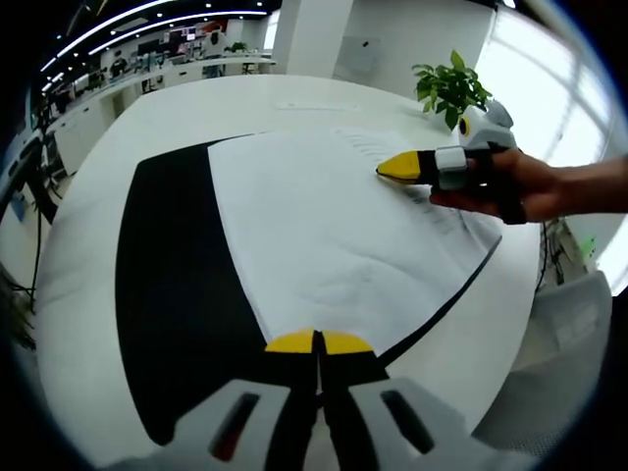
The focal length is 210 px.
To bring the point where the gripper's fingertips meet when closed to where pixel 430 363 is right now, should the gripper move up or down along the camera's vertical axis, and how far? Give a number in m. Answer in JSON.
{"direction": "down", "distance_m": 0.040}

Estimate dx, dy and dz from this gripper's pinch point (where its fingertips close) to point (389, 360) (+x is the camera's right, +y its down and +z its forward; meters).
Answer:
(0.047, 0.029, 0.003)

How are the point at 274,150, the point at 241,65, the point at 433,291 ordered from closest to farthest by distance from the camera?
the point at 433,291 < the point at 274,150 < the point at 241,65

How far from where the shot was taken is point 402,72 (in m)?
1.91

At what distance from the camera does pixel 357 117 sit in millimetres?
431

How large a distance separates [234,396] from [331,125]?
0.41m

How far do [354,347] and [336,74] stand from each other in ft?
12.78

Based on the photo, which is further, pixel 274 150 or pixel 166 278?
pixel 274 150

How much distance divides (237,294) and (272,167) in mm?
150

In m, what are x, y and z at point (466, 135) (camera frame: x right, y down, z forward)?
(0.185, -0.123, 0.183)

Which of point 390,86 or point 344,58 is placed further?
point 344,58

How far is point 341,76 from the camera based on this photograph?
269.3 centimetres

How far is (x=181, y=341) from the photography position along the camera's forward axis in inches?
3.89

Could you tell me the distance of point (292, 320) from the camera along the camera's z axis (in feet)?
0.41

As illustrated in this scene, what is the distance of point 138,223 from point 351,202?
0.705ft

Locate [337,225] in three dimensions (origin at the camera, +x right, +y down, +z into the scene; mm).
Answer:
(18, -9, 181)

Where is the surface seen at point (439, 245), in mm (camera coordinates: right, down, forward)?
(126, 11, 187)

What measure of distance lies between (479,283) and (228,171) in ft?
1.03

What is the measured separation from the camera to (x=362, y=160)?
0.865 ft

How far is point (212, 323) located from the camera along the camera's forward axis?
0.11 meters

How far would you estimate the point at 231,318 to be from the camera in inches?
4.67

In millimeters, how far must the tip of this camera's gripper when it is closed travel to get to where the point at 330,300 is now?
26

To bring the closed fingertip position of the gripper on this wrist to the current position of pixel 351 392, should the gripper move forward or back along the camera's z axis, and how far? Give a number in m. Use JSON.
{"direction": "back", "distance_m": 0.064}

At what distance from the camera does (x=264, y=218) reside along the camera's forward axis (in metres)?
0.17

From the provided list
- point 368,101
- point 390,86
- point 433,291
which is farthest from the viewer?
point 390,86

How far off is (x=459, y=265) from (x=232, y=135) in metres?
0.34

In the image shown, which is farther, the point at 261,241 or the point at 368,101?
the point at 368,101
